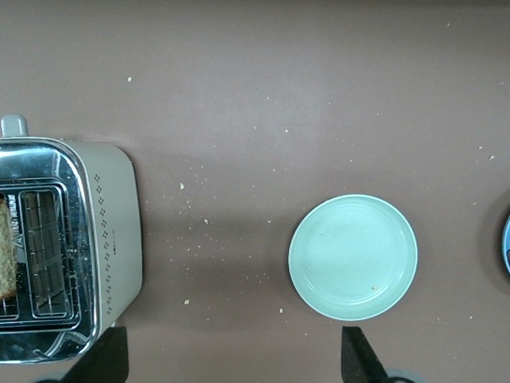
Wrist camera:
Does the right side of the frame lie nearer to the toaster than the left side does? no
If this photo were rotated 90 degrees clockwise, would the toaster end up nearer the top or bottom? top
